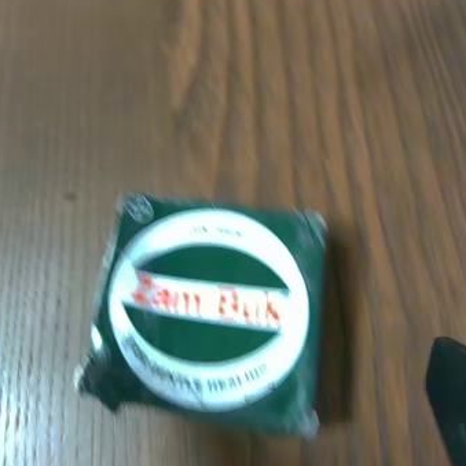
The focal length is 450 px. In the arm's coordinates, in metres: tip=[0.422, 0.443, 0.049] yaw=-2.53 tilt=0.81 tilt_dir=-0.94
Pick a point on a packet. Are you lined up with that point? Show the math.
Packet: pixel (208, 314)
Going straight down, the gripper lands at: (198, 395)
Offset right in the image ≈ 0.003 m
Offset up in the image ≈ 0.021 m
Image right, in the arm's axes = (cos(yaw), sin(yaw)) = (cos(-2.53), sin(-2.53)) = (-0.819, -0.574)
Image up, in the arm's axes = (-sin(yaw), cos(yaw)) = (0.574, -0.819)
Move = offset right · image right + offset up · image up = 0.003 · (-0.819, -0.574) + 0.021 · (0.574, -0.819) = (0.010, -0.019) m
Goal = tip + move = (0.422, 0.443) + (0.010, -0.019) = (0.432, 0.424) m
Length of the move = √(0.010² + (-0.019)²) = 0.021 m
Lined up (within 0.02 m)? 0.021 ≥ 0.02, so no
